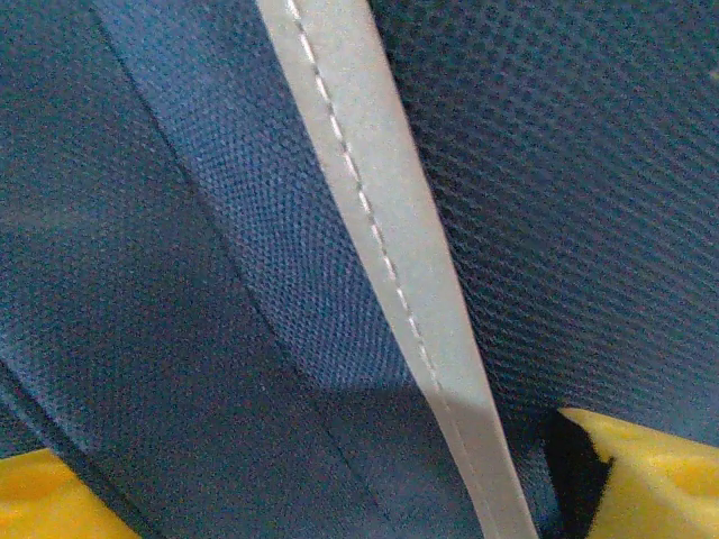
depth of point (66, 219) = 3.0 inches
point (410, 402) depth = 3.6 inches
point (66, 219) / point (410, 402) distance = 2.9 inches
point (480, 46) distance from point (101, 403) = 3.7 inches
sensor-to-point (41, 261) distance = 3.0 inches
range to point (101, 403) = 3.4 inches
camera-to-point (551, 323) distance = 3.3 inches
